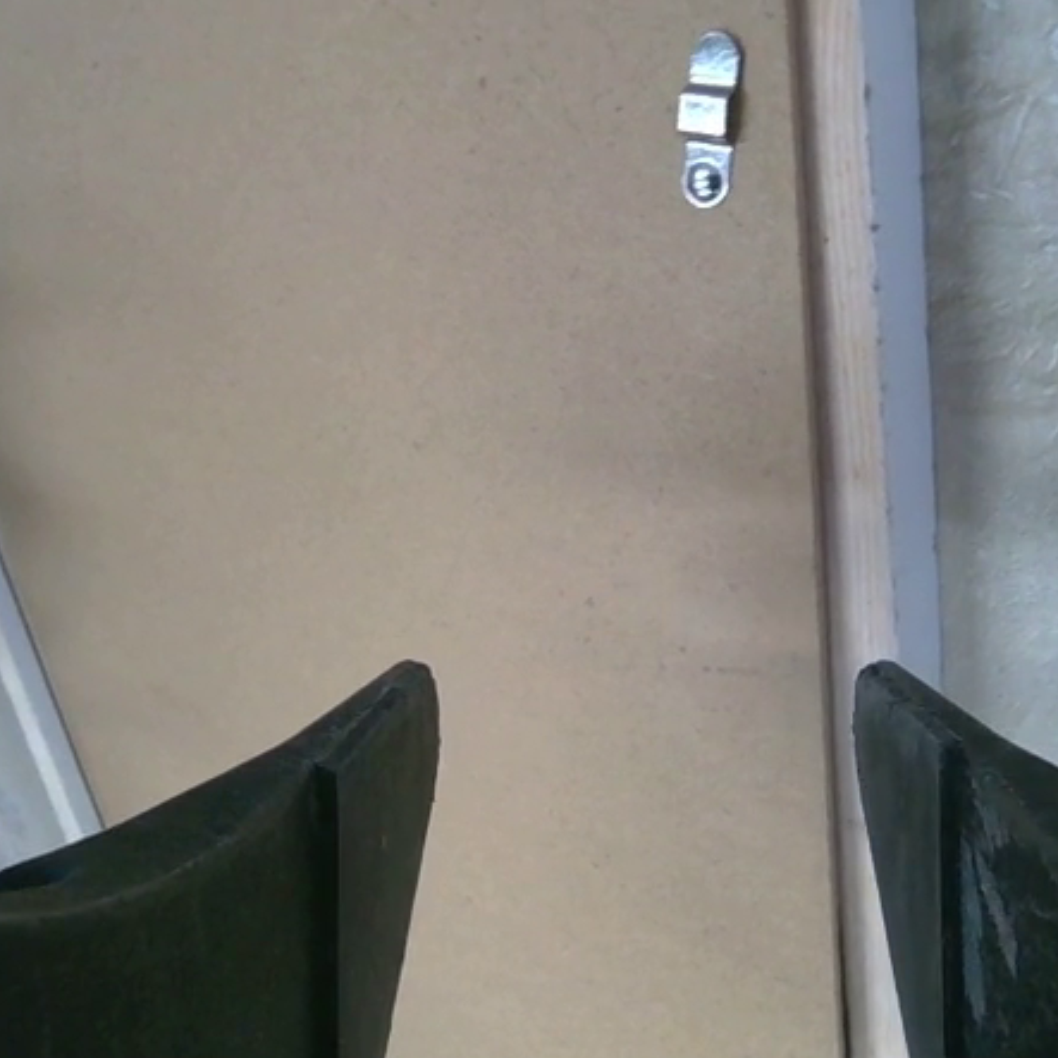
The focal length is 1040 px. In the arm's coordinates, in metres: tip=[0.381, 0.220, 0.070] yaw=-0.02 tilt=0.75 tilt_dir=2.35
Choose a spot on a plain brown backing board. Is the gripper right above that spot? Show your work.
Plain brown backing board: pixel (373, 368)
Going straight down, the gripper lands at: (807, 565)
Error right in the image ≈ -0.109 m
Error up in the image ≈ 0.024 m
Image right, in the arm's axes = (cos(yaw), sin(yaw)) = (cos(-0.02), sin(-0.02)) = (1.000, -0.020)
Image up, in the arm's axes = (-sin(yaw), cos(yaw)) = (0.020, 1.000)
Move = error right · image right + error up · image up = -0.109 · (1.000, -0.020) + 0.024 · (0.020, 1.000) = (-0.109, 0.026) m
New position = tip + move = (0.381, 0.220) + (-0.109, 0.026) = (0.272, 0.246) m
Distance to move = √((-0.109)² + 0.026²) = 0.112 m
Lined up (within 0.02 m)? 0.112 ≥ 0.02, so no
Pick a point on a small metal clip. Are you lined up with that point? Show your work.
Small metal clip: pixel (717, 56)
Going straight down, the gripper lands at: (807, 565)
Error right in the image ≈ -0.019 m
Error up in the image ≈ 0.084 m
Image right, in the arm's axes = (cos(yaw), sin(yaw)) = (cos(-0.02), sin(-0.02)) = (1.000, -0.020)
Image up, in the arm's axes = (-sin(yaw), cos(yaw)) = (0.020, 1.000)
Move = error right · image right + error up · image up = -0.019 · (1.000, -0.020) + 0.084 · (0.020, 1.000) = (-0.017, 0.084) m
New position = tip + move = (0.381, 0.220) + (-0.017, 0.084) = (0.364, 0.304) m
Distance to move = √((-0.017)² + 0.084²) = 0.086 m
Lined up (within 0.02 m)? 0.086 ≥ 0.02, so no
